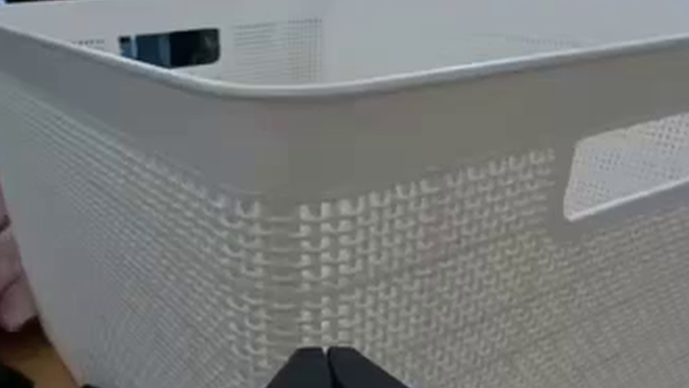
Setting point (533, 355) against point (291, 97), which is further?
point (533, 355)

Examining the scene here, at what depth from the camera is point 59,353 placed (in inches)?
16.15

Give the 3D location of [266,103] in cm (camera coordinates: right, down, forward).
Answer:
(-1.6, -1.8, 13.7)

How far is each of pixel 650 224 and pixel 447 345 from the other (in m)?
0.09

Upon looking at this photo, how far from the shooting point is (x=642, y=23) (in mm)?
373

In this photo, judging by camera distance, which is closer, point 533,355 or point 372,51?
point 533,355

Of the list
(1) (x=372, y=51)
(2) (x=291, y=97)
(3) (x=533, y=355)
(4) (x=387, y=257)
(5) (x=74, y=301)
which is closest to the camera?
(2) (x=291, y=97)

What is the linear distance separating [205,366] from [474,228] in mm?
87

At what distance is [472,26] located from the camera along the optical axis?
0.46 meters

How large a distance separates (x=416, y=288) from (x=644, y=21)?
10.19 inches

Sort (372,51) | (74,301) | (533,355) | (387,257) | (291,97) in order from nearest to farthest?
(291,97) → (387,257) → (533,355) → (74,301) → (372,51)

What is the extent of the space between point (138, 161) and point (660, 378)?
240 millimetres

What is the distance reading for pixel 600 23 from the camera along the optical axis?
1.283ft

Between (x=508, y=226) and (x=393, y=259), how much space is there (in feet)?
0.13

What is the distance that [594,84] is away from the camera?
191 millimetres

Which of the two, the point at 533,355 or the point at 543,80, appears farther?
the point at 533,355

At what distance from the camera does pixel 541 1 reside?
0.42m

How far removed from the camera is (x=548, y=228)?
20.5 cm

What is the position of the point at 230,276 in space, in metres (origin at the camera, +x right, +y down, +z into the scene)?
(-0.029, 0.021, 0.167)

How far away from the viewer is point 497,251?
19.4 centimetres

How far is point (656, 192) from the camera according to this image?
236mm

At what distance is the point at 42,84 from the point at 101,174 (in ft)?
0.18

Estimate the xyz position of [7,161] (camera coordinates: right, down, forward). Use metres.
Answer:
(-0.188, -0.019, 0.360)
